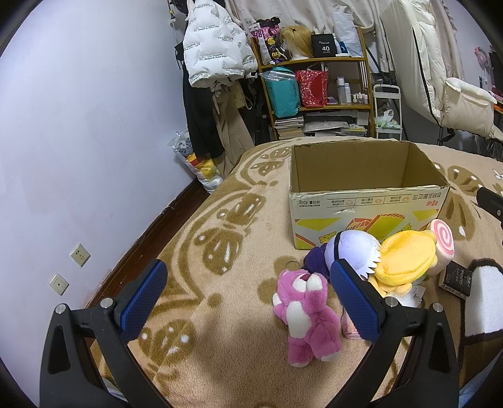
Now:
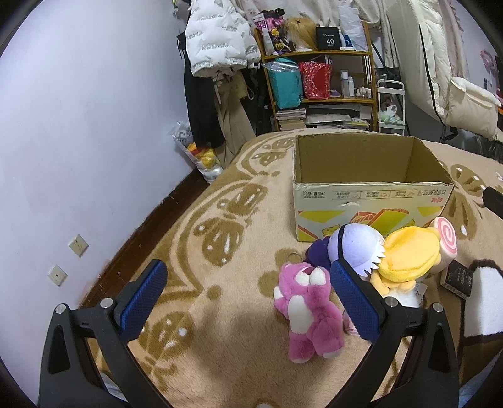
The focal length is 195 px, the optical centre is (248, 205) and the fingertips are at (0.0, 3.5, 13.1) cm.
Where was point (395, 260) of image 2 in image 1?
[391, 264]
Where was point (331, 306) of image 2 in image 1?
[328, 310]
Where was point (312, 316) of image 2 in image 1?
[310, 320]
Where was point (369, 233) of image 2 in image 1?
[364, 239]
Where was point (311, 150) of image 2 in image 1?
[308, 159]
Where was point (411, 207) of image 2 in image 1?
[407, 211]
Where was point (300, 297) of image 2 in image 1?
[298, 303]
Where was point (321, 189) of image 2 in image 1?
[316, 198]
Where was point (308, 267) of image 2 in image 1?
[305, 274]
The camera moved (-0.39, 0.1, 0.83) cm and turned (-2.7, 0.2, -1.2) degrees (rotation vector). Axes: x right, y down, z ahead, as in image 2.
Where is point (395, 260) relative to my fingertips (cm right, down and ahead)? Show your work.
Match in image 1: (391, 264)
Lens distortion: too large to triangulate
Depth ≈ 15.5 cm
Right of the camera ≈ 15.5 cm
Down from the camera ≈ 5.8 cm
From the fingertips = (right, down, depth) - fingertips = (15.5, 5.8, 15.5) - (0.0, 3.5, 13.1) = (15.5, 2.3, 2.4) cm
Would closing now pinch that exact spot? no
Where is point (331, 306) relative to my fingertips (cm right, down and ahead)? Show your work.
Match in image 1: (328, 310)
Lens distortion: too large to triangulate
Depth ≈ 15.7 cm
Right of the camera ≈ 7.9 cm
Down from the camera ≈ 9.8 cm
From the fingertips = (right, down, depth) - fingertips = (7.9, 9.8, 15.7) - (0.0, 3.5, 13.1) = (7.9, 6.3, 2.6) cm
Would closing now pinch that exact spot? no
